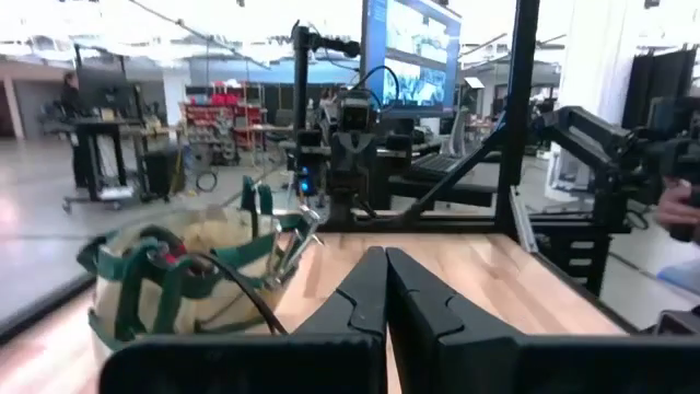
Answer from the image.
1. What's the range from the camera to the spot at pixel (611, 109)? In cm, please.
299 centimetres
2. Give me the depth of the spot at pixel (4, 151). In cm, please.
463 centimetres
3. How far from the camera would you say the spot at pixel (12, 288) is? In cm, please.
212 centimetres
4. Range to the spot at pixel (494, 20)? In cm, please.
325 centimetres
